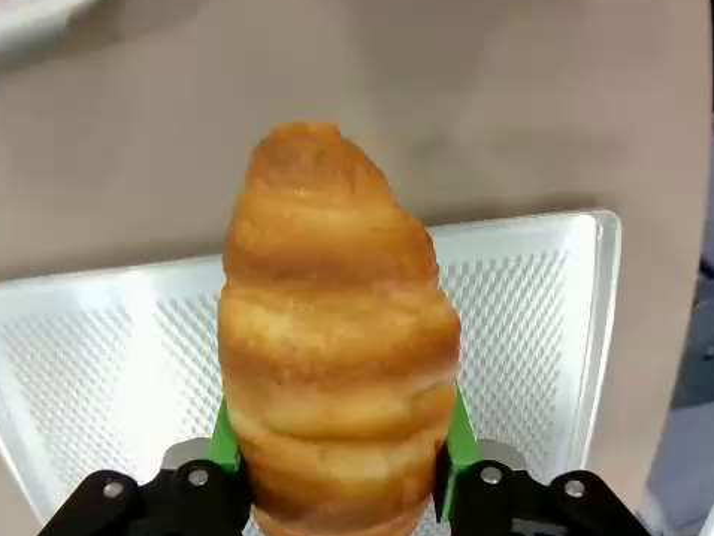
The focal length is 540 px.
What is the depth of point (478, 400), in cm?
33.2
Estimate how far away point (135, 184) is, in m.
0.265
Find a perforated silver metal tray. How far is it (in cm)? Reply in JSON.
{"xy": [93, 372], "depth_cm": 29.5}
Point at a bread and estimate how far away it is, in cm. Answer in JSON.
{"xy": [338, 327], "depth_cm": 10.1}
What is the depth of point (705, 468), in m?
1.651
